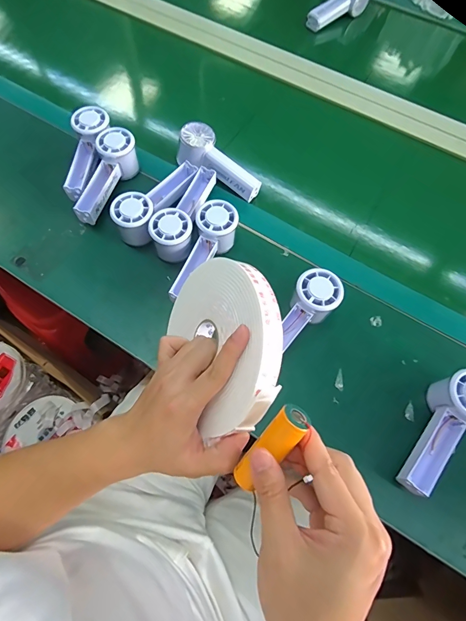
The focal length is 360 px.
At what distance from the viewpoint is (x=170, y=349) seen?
32.4 cm

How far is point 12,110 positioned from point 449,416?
0.85 meters

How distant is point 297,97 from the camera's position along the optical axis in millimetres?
1298

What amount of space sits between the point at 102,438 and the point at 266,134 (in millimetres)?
1462

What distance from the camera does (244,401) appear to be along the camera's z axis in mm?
264

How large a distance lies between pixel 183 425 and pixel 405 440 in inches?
11.55

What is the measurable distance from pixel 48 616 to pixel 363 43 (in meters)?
1.34

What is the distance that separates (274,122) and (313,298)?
1.23 metres

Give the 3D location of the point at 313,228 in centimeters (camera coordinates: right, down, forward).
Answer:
(12.7, -12.9, 56.1)

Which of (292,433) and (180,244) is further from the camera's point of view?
(180,244)

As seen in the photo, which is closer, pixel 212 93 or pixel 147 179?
pixel 147 179

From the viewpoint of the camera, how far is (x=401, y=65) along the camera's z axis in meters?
0.91

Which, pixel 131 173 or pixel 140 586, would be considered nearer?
pixel 140 586

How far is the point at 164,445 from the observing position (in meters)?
0.29

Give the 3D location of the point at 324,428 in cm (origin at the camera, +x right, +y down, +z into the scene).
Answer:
(11.0, 14.2, 44.3)

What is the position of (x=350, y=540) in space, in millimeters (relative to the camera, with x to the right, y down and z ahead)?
(64, 125, 202)

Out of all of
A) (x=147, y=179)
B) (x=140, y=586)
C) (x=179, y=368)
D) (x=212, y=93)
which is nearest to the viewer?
(x=179, y=368)

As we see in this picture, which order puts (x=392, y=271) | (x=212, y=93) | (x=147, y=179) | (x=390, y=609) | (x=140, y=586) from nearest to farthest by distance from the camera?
(x=140, y=586) → (x=392, y=271) → (x=147, y=179) → (x=390, y=609) → (x=212, y=93)

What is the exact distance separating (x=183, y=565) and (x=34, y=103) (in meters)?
0.81

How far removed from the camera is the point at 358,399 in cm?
45.9

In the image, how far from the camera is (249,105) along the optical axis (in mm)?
1410

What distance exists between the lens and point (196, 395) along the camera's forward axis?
275 mm

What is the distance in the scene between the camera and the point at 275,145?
4.856 ft
